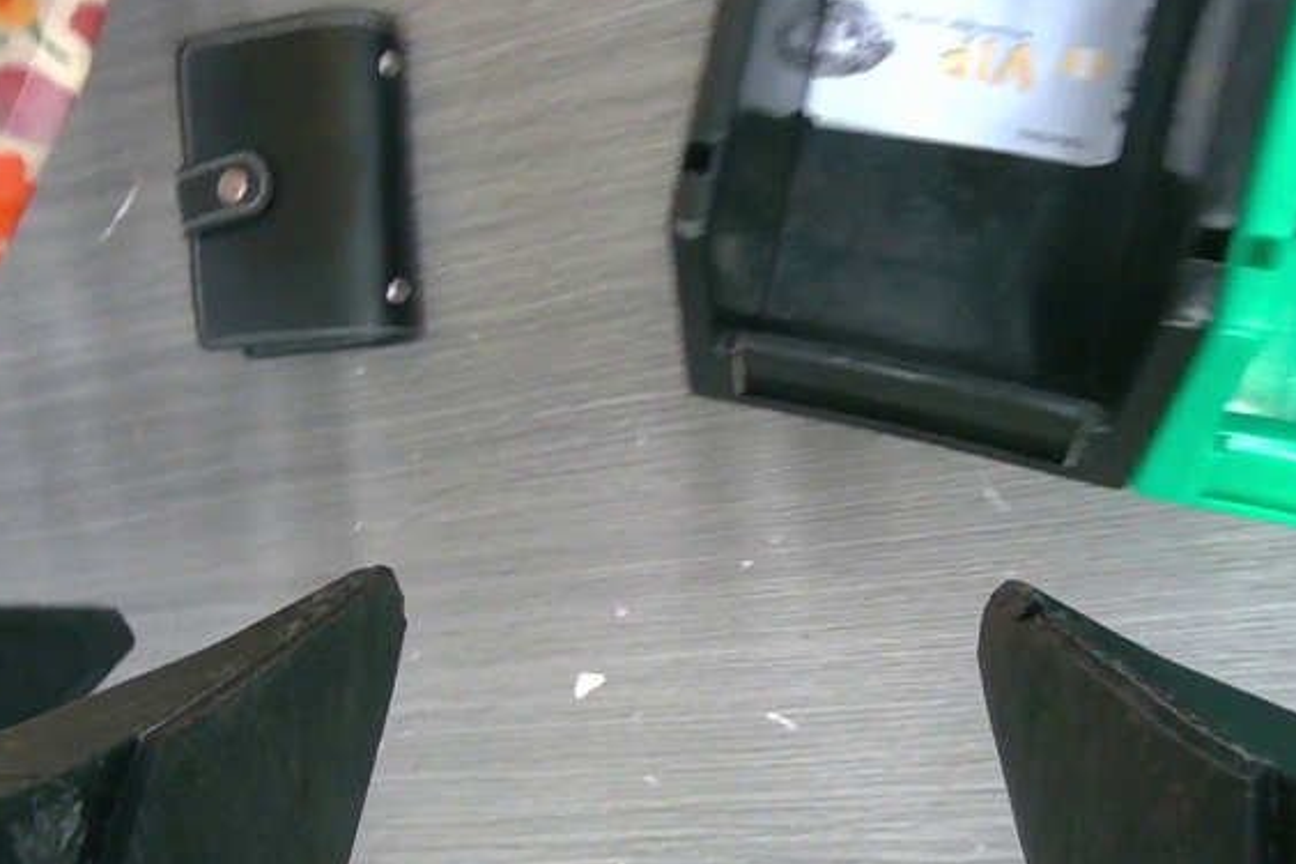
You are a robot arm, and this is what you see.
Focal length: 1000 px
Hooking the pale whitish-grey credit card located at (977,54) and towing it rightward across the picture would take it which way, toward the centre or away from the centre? away from the centre
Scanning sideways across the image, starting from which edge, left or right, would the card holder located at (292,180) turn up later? right
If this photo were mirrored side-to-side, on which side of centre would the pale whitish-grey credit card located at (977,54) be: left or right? left
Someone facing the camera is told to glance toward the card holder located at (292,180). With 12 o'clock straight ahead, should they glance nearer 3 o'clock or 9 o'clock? 3 o'clock
